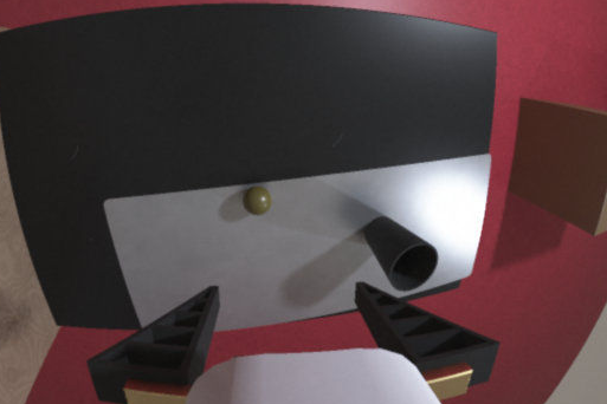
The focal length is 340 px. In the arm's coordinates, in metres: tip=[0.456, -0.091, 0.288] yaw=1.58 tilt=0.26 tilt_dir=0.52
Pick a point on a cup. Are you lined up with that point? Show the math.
Cup: at (393, 246)
Spot straight below the gripper: (242, 147)
Error right in the picture ~ 0.190 m
Error up in the picture ~ -0.120 m
Picture right, in the arm's axes = (cos(yaw), sin(yaw)) = (cos(1.58), sin(1.58)) = (-0.009, 1.000)
Picture up, in the arm's axes = (-sin(yaw), cos(yaw)) = (-1.000, -0.009)
Move = error right * picture right + error up * picture up = 0.190 * (-0.009, 1.000) + (-0.120) * (-1.000, -0.009) = (0.118, 0.191) m
Goal = tip + move = (0.456, -0.091) + (0.118, 0.191) = (0.574, 0.100) m
Distance to move = sqrt(0.118**2 + 0.191**2) = 0.225 m
Lined up (within 0.02 m)? 0.225 >= 0.02, so no
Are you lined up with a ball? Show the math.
Ball: at (257, 201)
Spot straight below the gripper: (242, 147)
Error right in the picture ~ 0.014 m
Error up in the picture ~ -0.062 m
Picture right, in the arm's axes = (cos(yaw), sin(yaw)) = (cos(1.58), sin(1.58)) = (-0.009, 1.000)
Picture up, in the arm's axes = (-sin(yaw), cos(yaw)) = (-1.000, -0.009)
Move = error right * picture right + error up * picture up = 0.014 * (-0.009, 1.000) + (-0.062) * (-1.000, -0.009) = (0.062, 0.015) m
Goal = tip + move = (0.456, -0.091) + (0.062, 0.015) = (0.518, -0.076) m
Distance to move = sqrt(0.062**2 + 0.015**2) = 0.064 m
Lined up (within 0.02 m)? 0.064 >= 0.02, so no
